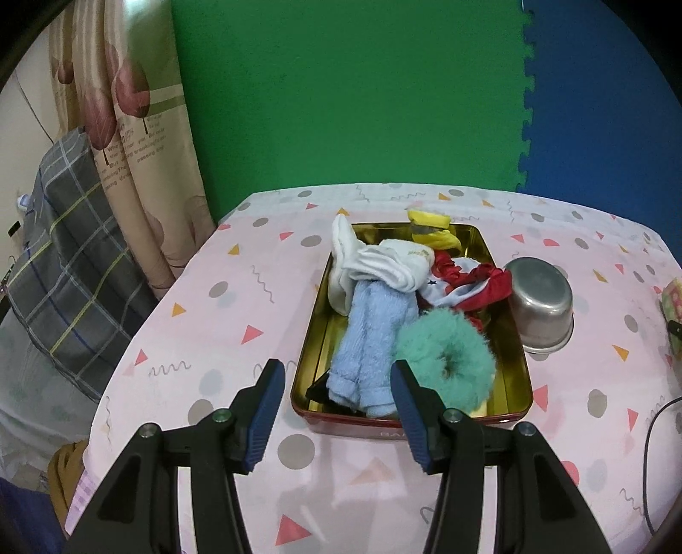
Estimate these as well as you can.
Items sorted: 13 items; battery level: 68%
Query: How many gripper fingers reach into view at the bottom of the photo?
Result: There are four black gripper fingers if each arm is counted by its links, but only two fingertips reach up.
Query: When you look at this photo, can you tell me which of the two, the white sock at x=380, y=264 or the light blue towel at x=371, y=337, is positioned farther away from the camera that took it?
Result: Comparing the white sock at x=380, y=264 with the light blue towel at x=371, y=337, the object at greater depth is the white sock.
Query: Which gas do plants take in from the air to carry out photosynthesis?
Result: Carbon dioxide
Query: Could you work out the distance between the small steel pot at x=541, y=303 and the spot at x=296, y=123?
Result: A straight line from the small steel pot at x=541, y=303 to the spot at x=296, y=123 would be 549 mm long.
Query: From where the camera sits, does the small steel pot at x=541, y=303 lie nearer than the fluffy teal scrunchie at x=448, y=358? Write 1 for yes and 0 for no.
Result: 0
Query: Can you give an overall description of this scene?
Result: A gold-coloured tray holding soft fabric items in white, light blue, teal, red and yellow sits on a table with a pale patterned cover. A silver metal container is beside the tray, and black gripper jaws reach in from the front. Behind the table are green and blue panels, with a curtain and a grey plaid cloth on the left.
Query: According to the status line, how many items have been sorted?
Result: 13 items have been sorted.
